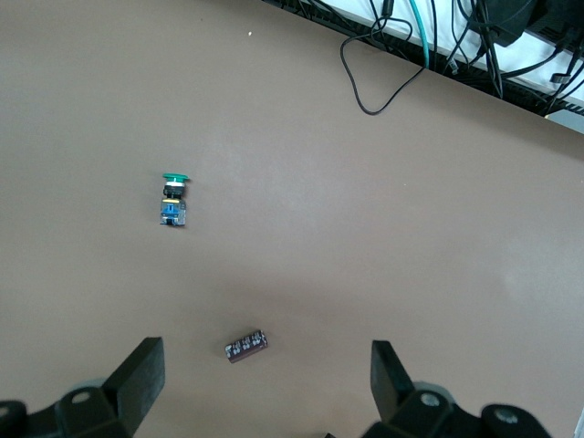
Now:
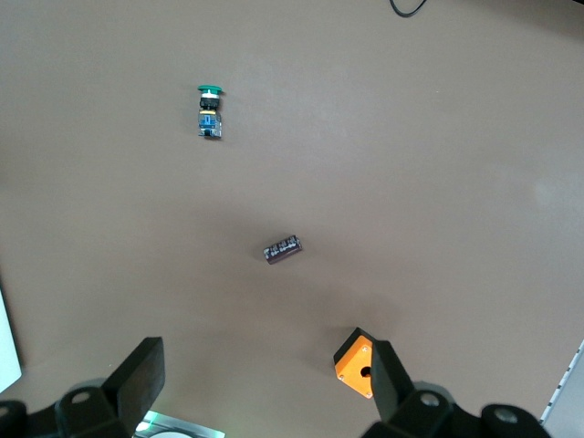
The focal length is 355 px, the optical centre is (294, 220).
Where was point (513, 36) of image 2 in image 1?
[472, 137]
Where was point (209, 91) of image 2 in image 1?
[174, 180]
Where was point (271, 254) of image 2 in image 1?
[233, 352]
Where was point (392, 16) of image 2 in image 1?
[360, 114]
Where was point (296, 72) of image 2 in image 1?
[264, 162]
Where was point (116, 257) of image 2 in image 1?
[56, 355]
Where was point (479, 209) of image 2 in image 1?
[451, 302]
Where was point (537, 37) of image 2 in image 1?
[494, 139]
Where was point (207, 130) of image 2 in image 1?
[169, 219]
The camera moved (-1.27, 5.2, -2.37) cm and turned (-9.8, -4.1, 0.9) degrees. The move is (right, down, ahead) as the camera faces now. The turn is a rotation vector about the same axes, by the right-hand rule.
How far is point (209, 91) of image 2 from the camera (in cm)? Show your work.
In image 1: (174, 180)
Lens distortion: small
With the camera's turn undone = (174, 180) rotated by (9.8, 4.1, -0.9) degrees = (197, 120)
Disparity in y = 120 − 91 = 29 px
Pixels from centre = 120 − 220 = -100 px
Depth = (focal length × move down − pixels from centre × move ahead) / disparity = (355 × 5.2 − (-100) × (-2.37)) / 29 = (1846 − 237) / 29 = 1609 / 29 = 55.5 cm
